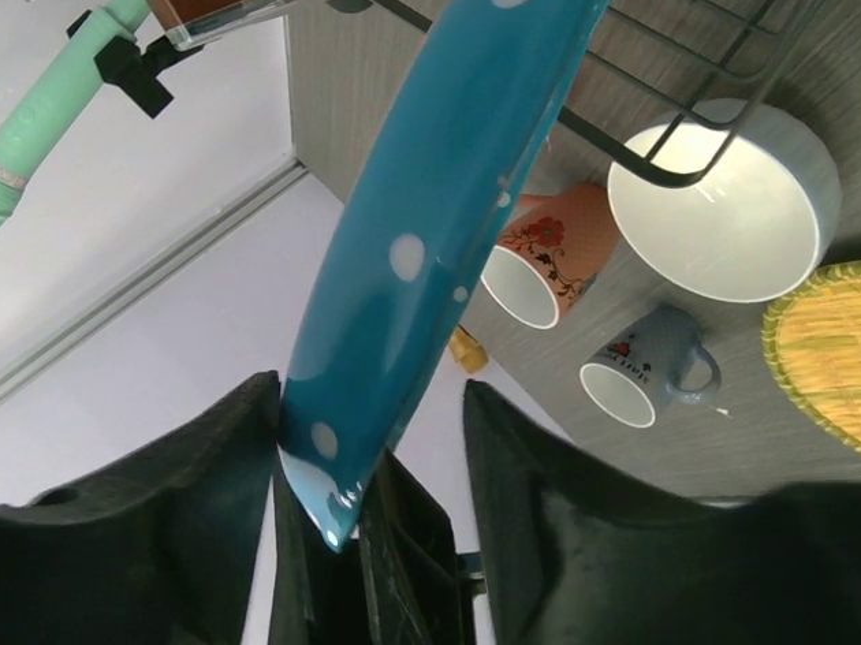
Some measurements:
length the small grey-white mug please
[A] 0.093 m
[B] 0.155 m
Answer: A
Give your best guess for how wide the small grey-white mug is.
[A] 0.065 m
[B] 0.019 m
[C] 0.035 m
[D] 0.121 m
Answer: A
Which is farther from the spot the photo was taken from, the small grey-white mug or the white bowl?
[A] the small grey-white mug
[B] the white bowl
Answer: A
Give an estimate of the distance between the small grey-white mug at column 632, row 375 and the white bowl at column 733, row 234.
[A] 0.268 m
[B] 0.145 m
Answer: B
